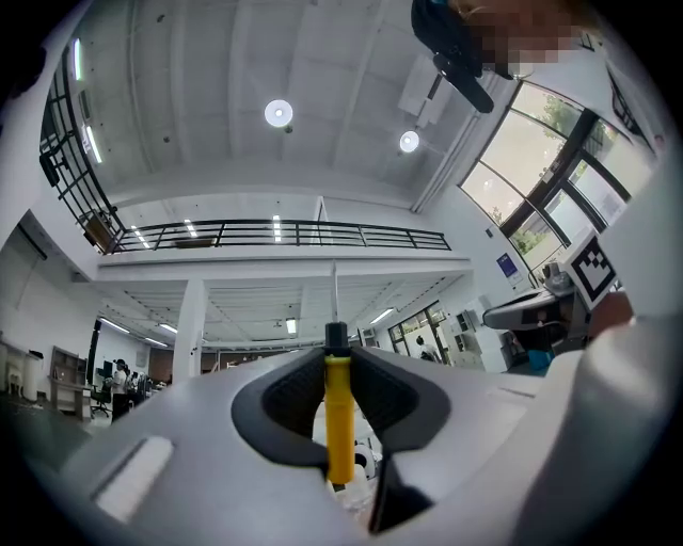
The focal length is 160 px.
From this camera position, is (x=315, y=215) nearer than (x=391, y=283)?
No

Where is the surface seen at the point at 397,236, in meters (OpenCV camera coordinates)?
(1.423, -0.784, 3.637)

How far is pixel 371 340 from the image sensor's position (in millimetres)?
8013

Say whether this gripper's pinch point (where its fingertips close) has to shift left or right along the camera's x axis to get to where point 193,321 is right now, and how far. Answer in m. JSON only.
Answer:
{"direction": "left", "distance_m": 1.633}

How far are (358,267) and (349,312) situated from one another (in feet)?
8.888

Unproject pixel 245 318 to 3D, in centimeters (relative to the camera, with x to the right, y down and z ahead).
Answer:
(-229.3, 123.8, 363.6)

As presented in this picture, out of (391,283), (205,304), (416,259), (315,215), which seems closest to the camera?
(205,304)

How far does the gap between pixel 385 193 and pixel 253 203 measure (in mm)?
4327

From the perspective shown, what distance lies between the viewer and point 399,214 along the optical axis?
177.21 inches

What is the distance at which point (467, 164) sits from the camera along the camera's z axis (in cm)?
326.2

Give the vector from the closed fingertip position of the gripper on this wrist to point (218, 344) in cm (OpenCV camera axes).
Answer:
(-138.3, 82.5, 139.8)

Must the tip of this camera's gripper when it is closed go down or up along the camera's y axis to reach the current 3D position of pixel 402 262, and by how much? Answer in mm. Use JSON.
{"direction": "up", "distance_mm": 168}

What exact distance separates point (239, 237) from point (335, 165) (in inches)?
141.51

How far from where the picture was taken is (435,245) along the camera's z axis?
395.7cm

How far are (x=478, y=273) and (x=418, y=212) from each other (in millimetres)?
2626

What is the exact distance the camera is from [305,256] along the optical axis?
87.58 inches

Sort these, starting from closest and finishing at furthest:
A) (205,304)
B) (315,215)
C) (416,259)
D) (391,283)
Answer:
1. (205,304)
2. (416,259)
3. (391,283)
4. (315,215)

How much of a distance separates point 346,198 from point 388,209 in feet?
4.353

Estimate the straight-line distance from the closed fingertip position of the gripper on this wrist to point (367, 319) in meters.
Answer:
5.682

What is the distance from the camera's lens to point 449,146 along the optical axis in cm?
320.5

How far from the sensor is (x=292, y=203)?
5.218 m

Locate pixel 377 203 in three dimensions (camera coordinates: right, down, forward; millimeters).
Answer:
(1192, -1984, 4542)

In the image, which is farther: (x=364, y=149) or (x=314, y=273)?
(x=364, y=149)

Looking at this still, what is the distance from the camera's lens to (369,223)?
391.4 cm

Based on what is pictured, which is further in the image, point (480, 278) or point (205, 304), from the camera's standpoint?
point (480, 278)

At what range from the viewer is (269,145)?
142.72 inches

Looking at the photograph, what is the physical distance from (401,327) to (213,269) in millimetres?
6881
